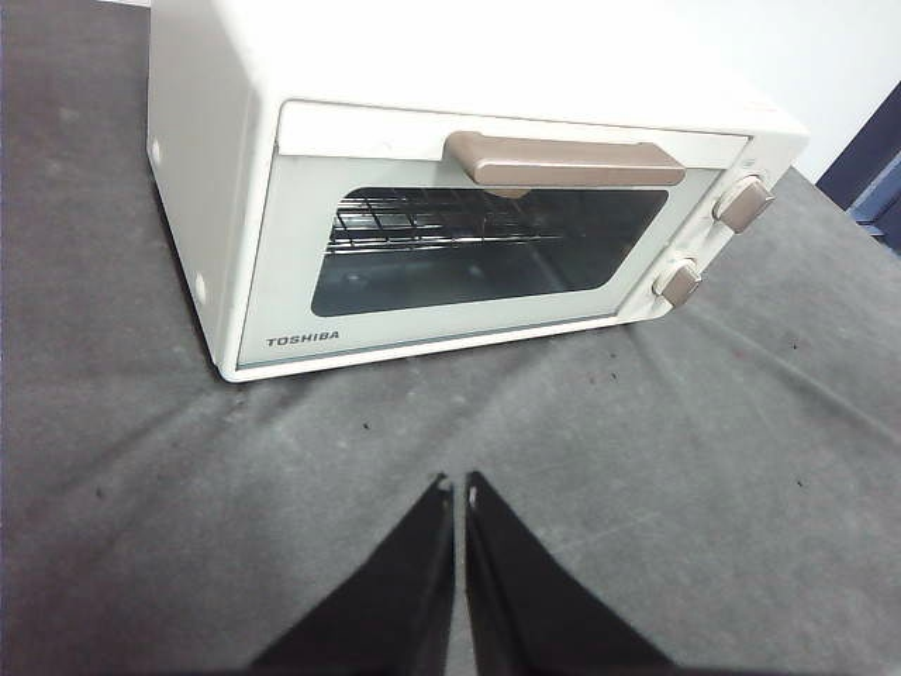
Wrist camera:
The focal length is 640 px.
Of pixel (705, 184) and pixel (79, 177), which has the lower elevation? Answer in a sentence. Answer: Pixel (79, 177) is lower.
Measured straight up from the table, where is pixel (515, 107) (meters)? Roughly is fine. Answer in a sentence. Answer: It's 0.20 m up.
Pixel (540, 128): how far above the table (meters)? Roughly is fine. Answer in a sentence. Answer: It's 0.19 m up.
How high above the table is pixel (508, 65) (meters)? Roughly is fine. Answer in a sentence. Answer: It's 0.20 m up.
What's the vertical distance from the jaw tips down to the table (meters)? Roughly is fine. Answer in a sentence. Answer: The tips are 0.22 m up.
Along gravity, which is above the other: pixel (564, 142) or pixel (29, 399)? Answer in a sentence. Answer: Pixel (564, 142) is higher.
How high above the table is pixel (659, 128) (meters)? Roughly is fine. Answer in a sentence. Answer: It's 0.20 m up.
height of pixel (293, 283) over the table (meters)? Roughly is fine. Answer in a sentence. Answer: It's 0.10 m up.
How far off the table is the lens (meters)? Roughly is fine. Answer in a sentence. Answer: The camera is at 0.32 m.
